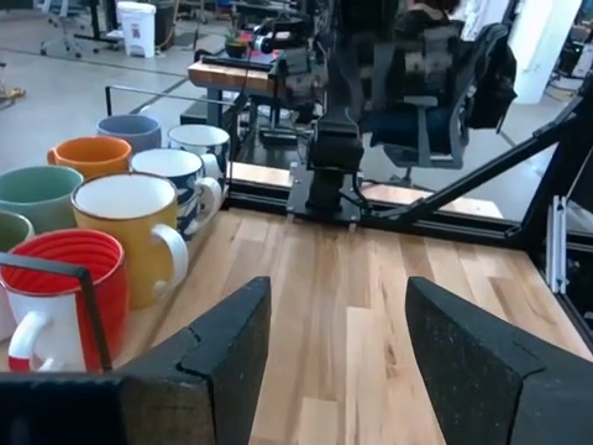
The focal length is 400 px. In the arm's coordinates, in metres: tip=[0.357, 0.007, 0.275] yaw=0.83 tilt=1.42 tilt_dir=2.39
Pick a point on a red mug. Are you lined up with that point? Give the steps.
Red mug: at (58, 298)
Spot straight below the gripper: below the image
Offset right in the image ≈ -0.173 m
Offset up in the image ≈ 0.131 m
Image right, in the arm's axes = (cos(yaw), sin(yaw)) = (cos(0.83), sin(0.83)) = (0.675, 0.738)
Image up, in the arm's axes = (-sin(yaw), cos(yaw)) = (-0.738, 0.675)
Move = offset right × image right + offset up × image up = -0.173 × (0.675, 0.738) + 0.131 × (-0.738, 0.675) = (-0.213, -0.039) m
New position = tip + move = (0.357, 0.007) + (-0.213, -0.039) = (0.144, -0.032) m
Length of the move = √((-0.213)² + (-0.039)²) = 0.217 m
Lined up (within 0.02 m)? 0.217 ≥ 0.02, so no
